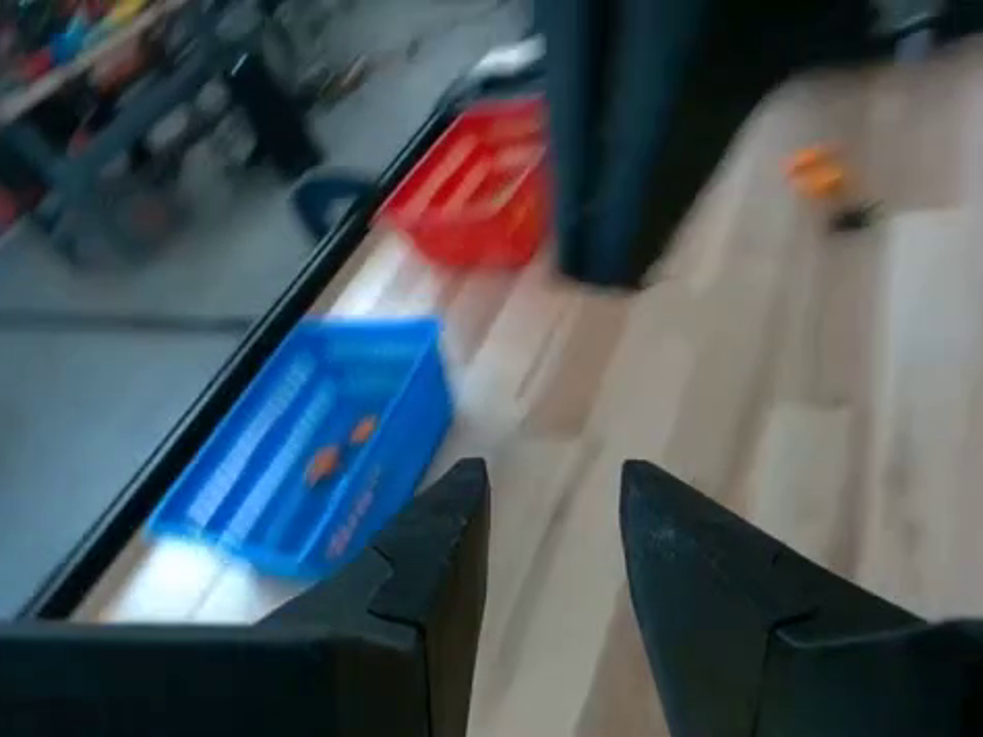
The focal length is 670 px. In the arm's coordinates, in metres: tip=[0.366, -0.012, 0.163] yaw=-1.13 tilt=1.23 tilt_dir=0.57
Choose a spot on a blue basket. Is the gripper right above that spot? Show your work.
Blue basket: at (352, 371)
Going straight down, the gripper lands: below the image
Error right in the image ≈ -0.164 m
Error up in the image ≈ 0.251 m
Image right, in the arm's axes = (cos(yaw), sin(yaw)) = (cos(-1.13), sin(-1.13)) = (0.427, -0.904)
Image up, in the arm's axes = (-sin(yaw), cos(yaw)) = (0.904, 0.427)
Move = error right × image right + error up × image up = -0.164 × (0.427, -0.904) + 0.251 × (0.904, 0.427) = (0.157, 0.255) m
Target = tip + move = (0.366, -0.012) + (0.157, 0.255) = (0.523, 0.243) m
Length of the move = √(0.157² + 0.255²) = 0.299 m
Lined up (within 0.02 m)? 0.299 ≥ 0.02, so no
